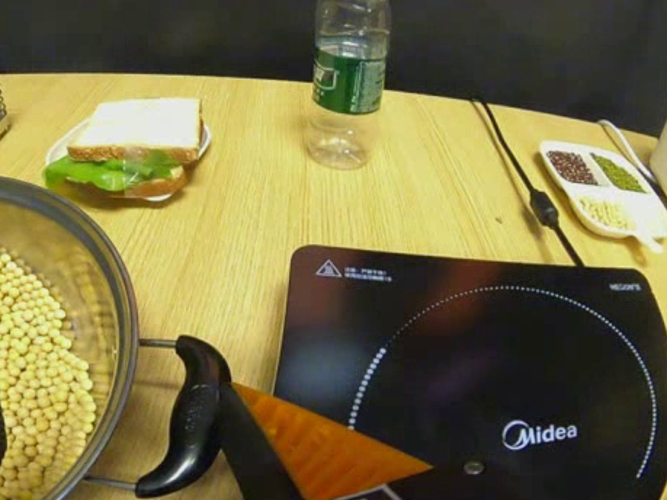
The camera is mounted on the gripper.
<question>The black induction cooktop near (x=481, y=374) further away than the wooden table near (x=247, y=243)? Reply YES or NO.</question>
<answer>NO</answer>
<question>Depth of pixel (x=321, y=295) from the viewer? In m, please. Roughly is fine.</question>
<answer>0.25 m</answer>
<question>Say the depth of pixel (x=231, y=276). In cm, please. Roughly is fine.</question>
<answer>33 cm</answer>
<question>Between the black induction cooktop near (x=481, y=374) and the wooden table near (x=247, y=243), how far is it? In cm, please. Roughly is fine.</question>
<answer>21 cm</answer>
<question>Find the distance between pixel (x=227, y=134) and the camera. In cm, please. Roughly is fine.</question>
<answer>49 cm</answer>
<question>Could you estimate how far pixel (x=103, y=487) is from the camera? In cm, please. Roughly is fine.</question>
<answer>19 cm</answer>
